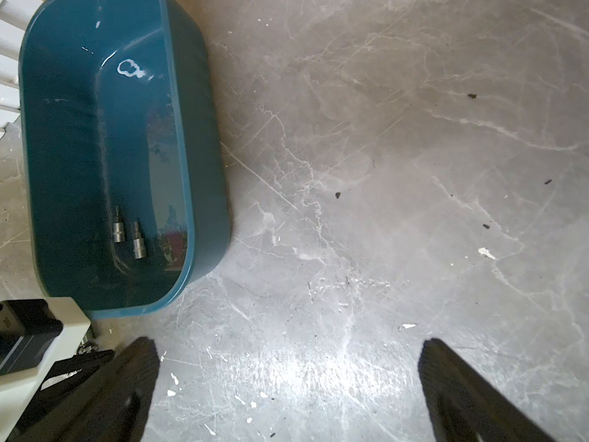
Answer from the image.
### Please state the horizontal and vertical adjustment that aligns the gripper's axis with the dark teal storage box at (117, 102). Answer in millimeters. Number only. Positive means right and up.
[-173, 34]

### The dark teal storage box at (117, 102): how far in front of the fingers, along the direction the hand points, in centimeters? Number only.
23.6

